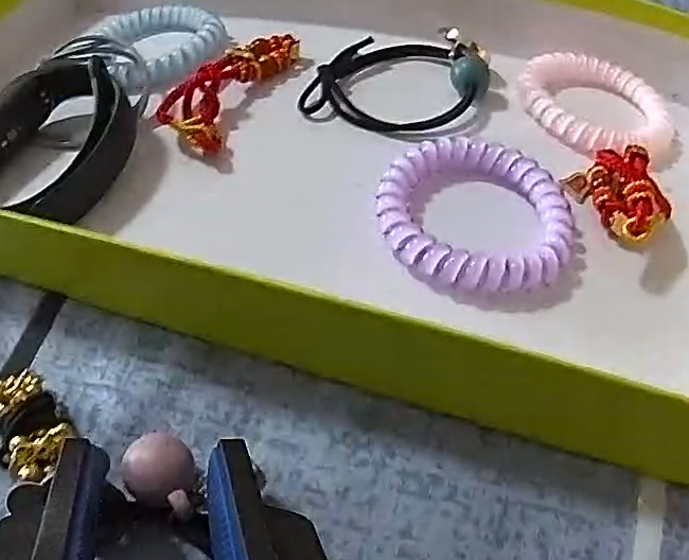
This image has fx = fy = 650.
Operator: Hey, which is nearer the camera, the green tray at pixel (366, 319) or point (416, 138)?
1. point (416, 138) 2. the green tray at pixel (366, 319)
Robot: 2.
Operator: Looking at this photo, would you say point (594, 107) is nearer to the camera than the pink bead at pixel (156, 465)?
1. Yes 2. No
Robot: 2.
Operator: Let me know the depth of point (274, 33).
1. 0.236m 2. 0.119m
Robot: 1.
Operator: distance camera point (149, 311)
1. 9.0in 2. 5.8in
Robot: 2.
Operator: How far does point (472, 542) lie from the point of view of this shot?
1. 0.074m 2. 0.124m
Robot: 2.
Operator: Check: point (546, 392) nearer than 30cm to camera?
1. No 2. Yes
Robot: 2.
